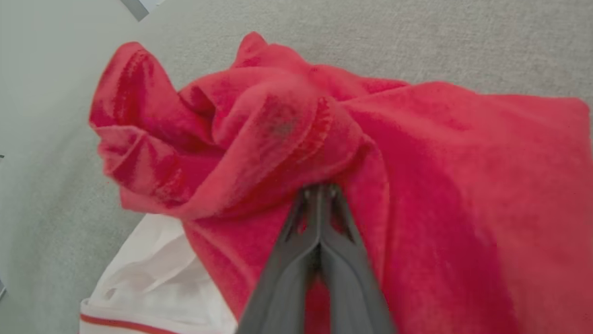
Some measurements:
<question>Which one is more distant from the lens: point <84, 244> or point <106, 87>?</question>
<answer>Point <84, 244></answer>
<question>Estimate the camera's range to point <270, 32>. No need to be exact. Write numbers in words.</question>
<answer>Twenty-six centimetres</answer>
<question>Work out how far point <203, 120> is from the camera's viewpoint. No need to be exact. Write numbers in words.</question>
<answer>Fourteen centimetres</answer>
<question>Please report the distance between the lens and point <50, 15>. No need to be exact. Write numbers in words.</question>
<answer>Seventy-eight centimetres</answer>
<question>Depth to point <165, 97>, please. No need to be exact. Write numbers in words.</question>
<answer>Fifteen centimetres</answer>
<question>What's the z-distance of point <81, 46> from the camera? No need to be exact. Write numbers in words.</question>
<answer>Eighty-six centimetres</answer>
